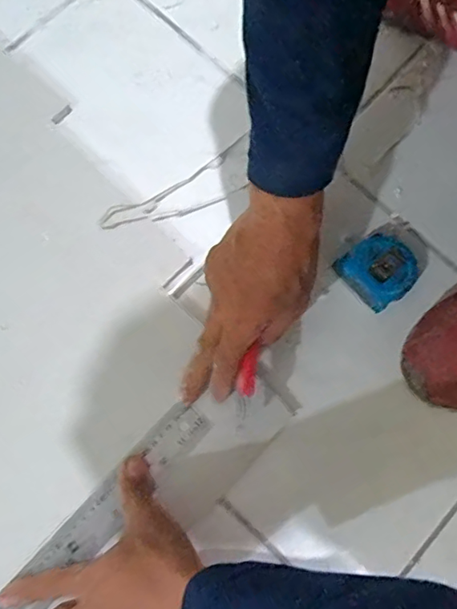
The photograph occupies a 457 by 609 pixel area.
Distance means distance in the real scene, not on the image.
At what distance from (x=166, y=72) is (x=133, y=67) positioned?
34 mm

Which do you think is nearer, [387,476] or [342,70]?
[342,70]

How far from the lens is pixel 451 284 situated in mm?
487

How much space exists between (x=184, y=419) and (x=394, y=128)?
35.0 cm

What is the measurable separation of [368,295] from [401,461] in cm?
14.7

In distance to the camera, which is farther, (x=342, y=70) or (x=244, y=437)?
(x=244, y=437)

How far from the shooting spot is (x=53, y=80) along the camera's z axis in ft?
1.72

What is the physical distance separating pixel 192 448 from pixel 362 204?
276mm

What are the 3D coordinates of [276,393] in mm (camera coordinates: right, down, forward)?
(42, 78, 459)

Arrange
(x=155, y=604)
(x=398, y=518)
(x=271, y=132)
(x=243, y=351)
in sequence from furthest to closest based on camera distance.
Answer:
1. (x=398, y=518)
2. (x=243, y=351)
3. (x=271, y=132)
4. (x=155, y=604)

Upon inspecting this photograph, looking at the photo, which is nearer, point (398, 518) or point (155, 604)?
point (155, 604)

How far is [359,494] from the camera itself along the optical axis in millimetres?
448

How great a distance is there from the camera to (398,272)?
46.2 centimetres

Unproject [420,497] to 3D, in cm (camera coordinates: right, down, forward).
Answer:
(16.4, 16.5, 44.9)

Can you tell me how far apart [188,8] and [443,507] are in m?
0.55

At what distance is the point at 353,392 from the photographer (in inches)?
18.31

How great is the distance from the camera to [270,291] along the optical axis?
0.38 m

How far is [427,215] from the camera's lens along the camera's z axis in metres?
0.58

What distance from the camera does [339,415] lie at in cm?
46.0

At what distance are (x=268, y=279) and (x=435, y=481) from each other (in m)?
0.24

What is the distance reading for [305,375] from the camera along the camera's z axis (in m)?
0.47

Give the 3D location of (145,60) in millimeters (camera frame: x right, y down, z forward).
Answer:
(-85, -251, 533)

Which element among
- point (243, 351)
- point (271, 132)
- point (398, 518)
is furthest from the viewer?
point (398, 518)
